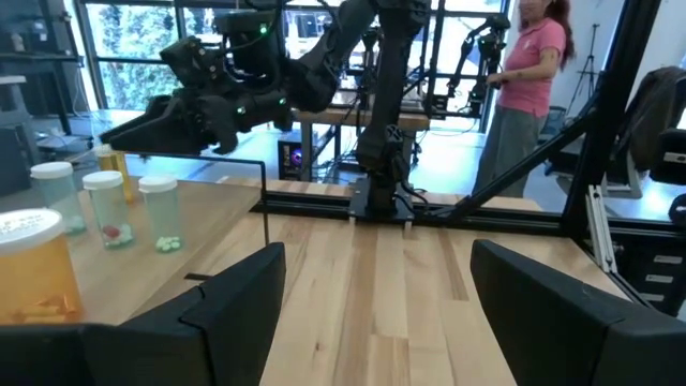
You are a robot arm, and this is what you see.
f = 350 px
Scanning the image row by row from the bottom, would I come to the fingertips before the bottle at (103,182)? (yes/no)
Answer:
Yes.
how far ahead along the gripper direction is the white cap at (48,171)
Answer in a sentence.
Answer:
To be level with the white cap at (48,171), the gripper must still advance 0.17 meters.
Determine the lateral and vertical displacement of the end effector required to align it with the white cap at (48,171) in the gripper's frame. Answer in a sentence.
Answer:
To center the white cap at (48,171) on the tool axis, the gripper moves 0.25 meters left and 0.02 meters down.
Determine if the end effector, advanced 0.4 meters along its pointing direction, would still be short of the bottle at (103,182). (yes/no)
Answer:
no
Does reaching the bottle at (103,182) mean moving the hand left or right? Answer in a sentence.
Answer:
Relative to the gripper, the bottle at (103,182) is on the left.
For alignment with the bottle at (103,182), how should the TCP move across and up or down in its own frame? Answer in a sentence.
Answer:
To line the gripper up with the bottle at (103,182) in its own frame, it should move 0.20 meters left and 0.03 meters down.
